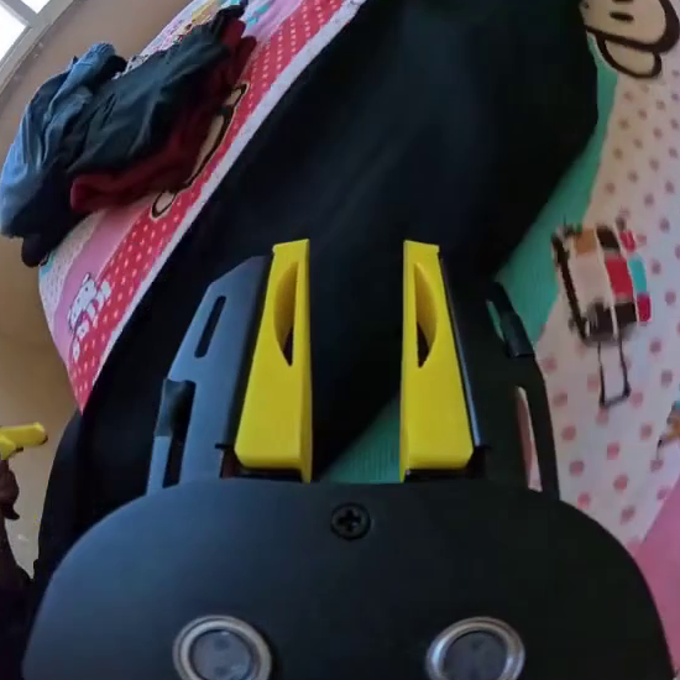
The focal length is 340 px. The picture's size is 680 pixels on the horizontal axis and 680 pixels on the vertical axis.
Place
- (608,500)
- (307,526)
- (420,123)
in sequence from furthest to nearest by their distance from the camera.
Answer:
(420,123)
(608,500)
(307,526)

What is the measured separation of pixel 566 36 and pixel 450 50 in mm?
88

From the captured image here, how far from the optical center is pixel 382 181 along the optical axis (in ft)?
0.609

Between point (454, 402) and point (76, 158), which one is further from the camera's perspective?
point (76, 158)

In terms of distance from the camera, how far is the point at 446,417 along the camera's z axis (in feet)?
0.233

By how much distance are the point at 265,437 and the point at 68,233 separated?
1.918 feet

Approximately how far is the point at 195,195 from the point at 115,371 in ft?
0.592

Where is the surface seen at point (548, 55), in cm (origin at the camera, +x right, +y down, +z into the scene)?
(13.9, -17.6, 14.6)

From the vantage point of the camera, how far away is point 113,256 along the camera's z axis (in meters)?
0.338

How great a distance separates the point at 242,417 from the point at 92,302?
1.222 feet

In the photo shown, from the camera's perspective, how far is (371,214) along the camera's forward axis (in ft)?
0.605

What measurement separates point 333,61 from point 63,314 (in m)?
0.440

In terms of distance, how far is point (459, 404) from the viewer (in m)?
0.072

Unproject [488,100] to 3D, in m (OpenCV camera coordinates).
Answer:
(0.091, -0.137, 0.159)

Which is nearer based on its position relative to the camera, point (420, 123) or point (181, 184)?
point (420, 123)

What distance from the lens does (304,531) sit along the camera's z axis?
0.169 ft

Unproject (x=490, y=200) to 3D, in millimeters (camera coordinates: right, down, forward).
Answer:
(83, -72, 166)

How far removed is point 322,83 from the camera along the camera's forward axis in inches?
8.99

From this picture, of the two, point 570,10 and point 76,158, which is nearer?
point 570,10

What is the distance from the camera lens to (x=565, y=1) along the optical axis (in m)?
0.138

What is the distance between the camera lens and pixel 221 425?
0.231ft

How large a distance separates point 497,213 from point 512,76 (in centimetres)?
9.5

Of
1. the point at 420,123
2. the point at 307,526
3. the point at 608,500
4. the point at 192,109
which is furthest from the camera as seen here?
the point at 192,109
